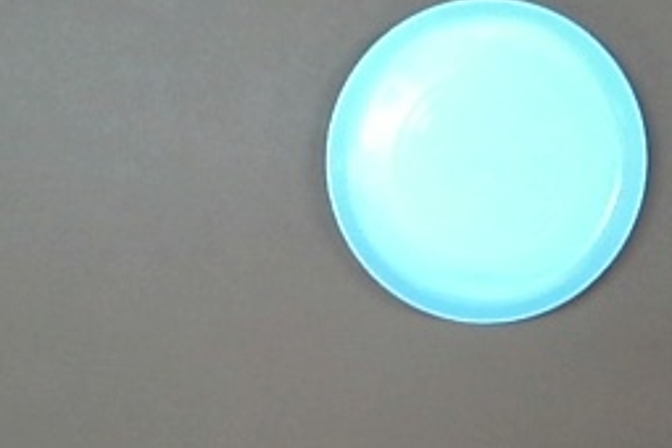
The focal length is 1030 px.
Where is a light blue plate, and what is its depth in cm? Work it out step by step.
Location: (486, 167)
Opposite edges: (328, 160), (644, 160)
Size in the image = 644 - 328 = 316 px
True size ~ 18.3 cm
Distance from the camera = focal length * true size / size in the image = 1030 * 18.3 / 316 = 59.6 cm
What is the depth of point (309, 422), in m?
0.641
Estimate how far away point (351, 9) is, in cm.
59.6
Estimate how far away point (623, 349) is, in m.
0.621
